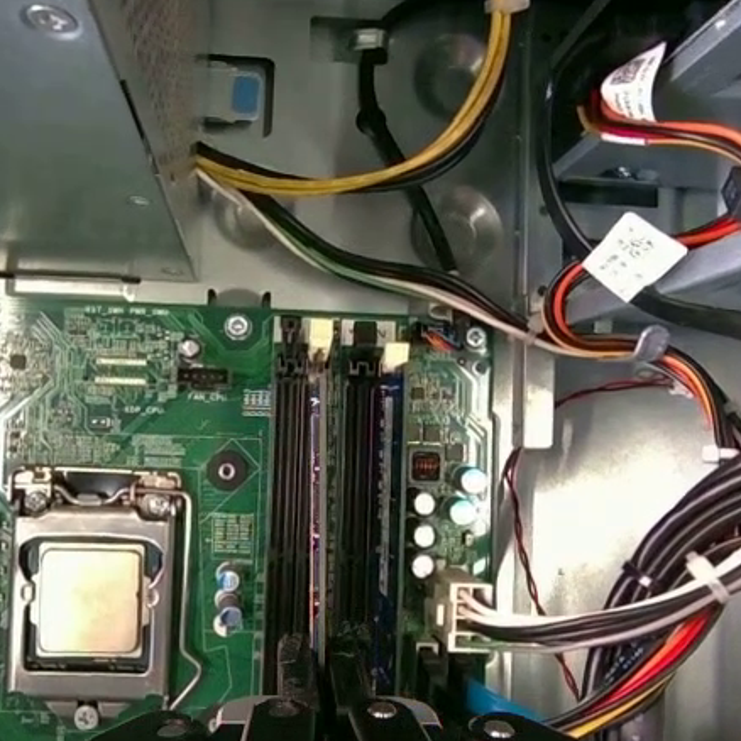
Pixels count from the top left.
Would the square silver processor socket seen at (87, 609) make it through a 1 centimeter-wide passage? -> no
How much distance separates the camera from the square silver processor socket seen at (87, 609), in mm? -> 191 millimeters
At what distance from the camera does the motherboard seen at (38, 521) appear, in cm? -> 19.3 centimeters
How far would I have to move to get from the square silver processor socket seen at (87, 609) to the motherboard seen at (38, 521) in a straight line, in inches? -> 1.1 inches
